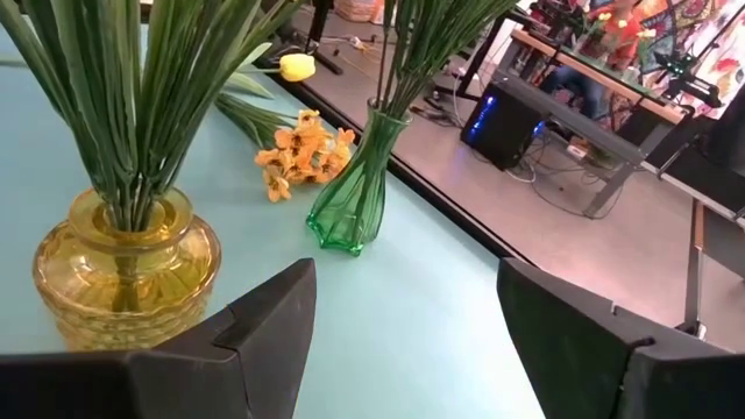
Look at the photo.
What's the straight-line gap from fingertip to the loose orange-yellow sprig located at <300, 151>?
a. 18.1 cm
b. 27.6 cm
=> b
